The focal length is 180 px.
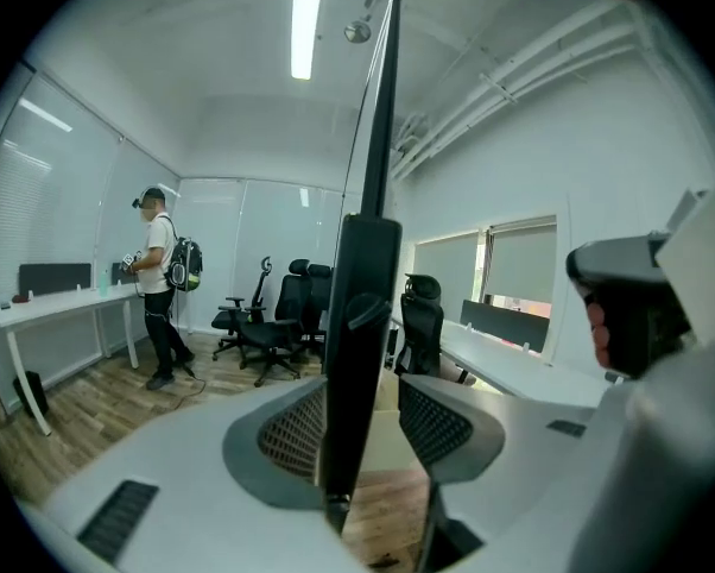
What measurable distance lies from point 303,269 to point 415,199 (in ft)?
6.927

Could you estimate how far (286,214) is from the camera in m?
2.383

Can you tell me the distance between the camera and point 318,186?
2.439 m

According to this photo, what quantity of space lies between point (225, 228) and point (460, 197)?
312.6cm

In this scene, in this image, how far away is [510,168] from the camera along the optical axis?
117.0cm

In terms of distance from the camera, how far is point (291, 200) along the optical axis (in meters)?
2.377

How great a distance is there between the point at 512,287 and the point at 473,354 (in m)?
0.921

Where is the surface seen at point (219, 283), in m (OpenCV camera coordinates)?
(-1.967, -0.043, 2.195)

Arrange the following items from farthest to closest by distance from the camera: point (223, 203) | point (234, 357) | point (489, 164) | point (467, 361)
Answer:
point (223, 203) → point (234, 357) → point (489, 164) → point (467, 361)

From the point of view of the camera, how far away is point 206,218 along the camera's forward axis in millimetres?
2073

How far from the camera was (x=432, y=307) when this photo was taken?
3.250 feet

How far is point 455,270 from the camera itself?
6.455 ft

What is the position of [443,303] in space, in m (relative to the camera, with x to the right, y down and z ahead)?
(1.081, 0.217, 2.115)

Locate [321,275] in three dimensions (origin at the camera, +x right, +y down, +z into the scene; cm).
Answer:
(-51.0, -15.9, 248.9)

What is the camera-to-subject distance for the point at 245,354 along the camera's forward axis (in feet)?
5.938

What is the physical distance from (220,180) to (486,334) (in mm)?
3785

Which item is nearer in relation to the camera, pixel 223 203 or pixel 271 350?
pixel 271 350

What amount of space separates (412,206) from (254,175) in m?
2.512

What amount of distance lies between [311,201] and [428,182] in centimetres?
176.2

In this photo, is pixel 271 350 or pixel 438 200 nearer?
pixel 271 350

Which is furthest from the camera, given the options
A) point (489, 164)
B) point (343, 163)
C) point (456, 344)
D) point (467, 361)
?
point (343, 163)

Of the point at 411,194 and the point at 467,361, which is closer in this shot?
the point at 467,361

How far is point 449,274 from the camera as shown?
2.053m
